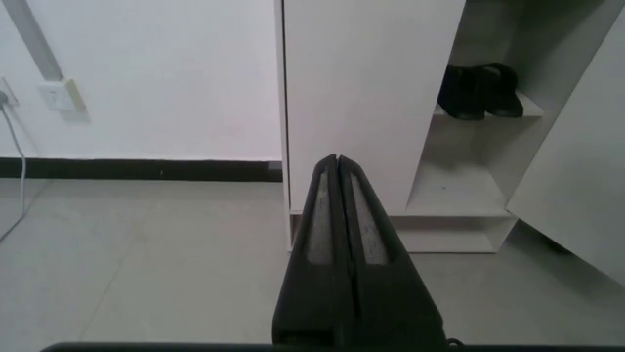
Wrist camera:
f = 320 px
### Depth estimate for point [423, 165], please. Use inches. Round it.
In this image, the depth of point [423, 165] is roughly 33 in.

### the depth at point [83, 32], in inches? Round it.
Point [83, 32] lies at roughly 28 in from the camera.

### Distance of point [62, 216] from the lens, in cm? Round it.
Point [62, 216] has a depth from the camera of 87 cm.

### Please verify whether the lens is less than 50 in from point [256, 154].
yes

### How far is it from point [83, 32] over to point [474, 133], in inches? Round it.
Point [83, 32] and point [474, 133] sit about 39 in from each other.

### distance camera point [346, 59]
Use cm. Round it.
Point [346, 59] has a depth from the camera of 48 cm.

